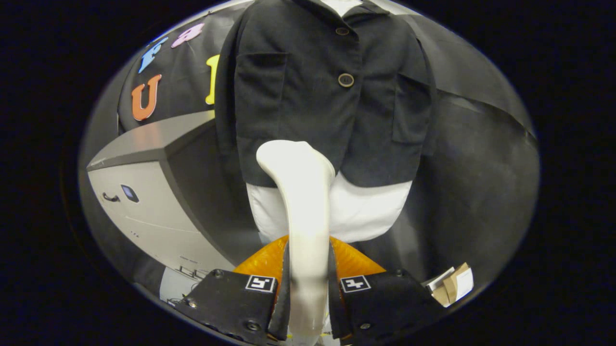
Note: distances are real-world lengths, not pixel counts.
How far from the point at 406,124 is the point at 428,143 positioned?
0.306ft

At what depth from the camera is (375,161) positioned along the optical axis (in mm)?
238

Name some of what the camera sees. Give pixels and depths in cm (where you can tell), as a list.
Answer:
- black jacket (327,91): 17.4 cm
- grey cabinet (144,202)
- white garment (365,211): 29.8 cm
- garment steamer (301,202)

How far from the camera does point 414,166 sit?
10.08 inches

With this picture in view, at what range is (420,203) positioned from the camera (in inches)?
20.08

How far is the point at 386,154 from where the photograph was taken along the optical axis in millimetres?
233

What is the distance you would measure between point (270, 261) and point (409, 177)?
293mm

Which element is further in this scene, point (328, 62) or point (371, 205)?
point (371, 205)

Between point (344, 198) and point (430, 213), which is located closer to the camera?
point (344, 198)

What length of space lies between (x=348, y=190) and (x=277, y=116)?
0.18m

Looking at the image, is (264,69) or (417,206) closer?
(264,69)

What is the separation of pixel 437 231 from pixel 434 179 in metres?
0.24

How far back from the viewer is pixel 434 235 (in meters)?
0.42

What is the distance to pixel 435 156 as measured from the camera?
0.43m

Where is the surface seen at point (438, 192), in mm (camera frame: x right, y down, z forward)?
(464, 71, 427)

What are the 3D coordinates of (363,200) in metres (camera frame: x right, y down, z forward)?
(0.098, 0.054, 0.287)

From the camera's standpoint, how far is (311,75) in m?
0.16

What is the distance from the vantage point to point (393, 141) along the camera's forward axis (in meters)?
0.22
